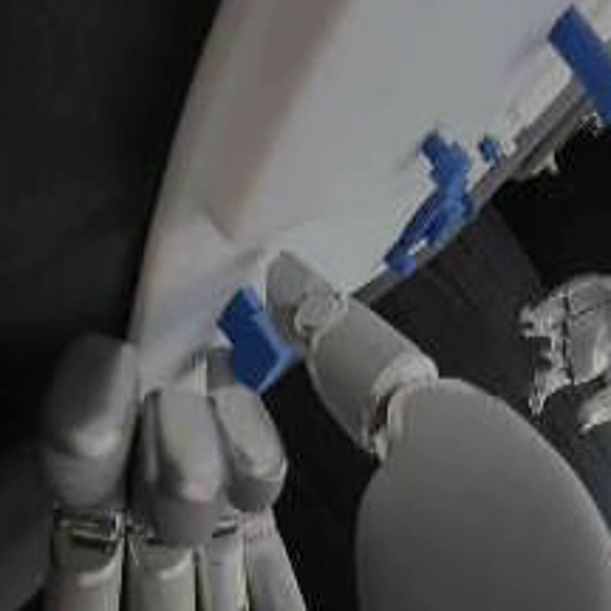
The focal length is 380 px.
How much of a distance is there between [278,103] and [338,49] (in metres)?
0.011

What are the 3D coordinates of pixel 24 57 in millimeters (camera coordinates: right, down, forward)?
(-33, -26, 37)

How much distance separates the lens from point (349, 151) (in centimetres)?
8.0

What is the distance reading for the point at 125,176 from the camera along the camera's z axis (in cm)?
6.5

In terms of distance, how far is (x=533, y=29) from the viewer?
0.100 metres

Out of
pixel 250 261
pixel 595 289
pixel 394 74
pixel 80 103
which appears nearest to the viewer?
pixel 80 103

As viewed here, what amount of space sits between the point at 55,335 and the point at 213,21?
0.196 feet

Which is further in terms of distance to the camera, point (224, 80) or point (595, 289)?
point (595, 289)

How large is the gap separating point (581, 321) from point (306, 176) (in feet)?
1.197

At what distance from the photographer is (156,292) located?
90mm

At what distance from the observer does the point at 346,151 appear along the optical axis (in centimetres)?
7.9

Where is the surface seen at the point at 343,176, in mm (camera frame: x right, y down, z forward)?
(9, -24, 89)

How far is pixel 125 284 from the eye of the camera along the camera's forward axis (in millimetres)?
86

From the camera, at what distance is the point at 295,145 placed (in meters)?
0.064

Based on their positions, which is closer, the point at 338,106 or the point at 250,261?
the point at 338,106

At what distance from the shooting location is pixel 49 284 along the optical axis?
0.065m

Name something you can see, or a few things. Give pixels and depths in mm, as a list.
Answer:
- small blue plastic peg [255, 340]: 122 mm

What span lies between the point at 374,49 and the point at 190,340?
3.61 inches
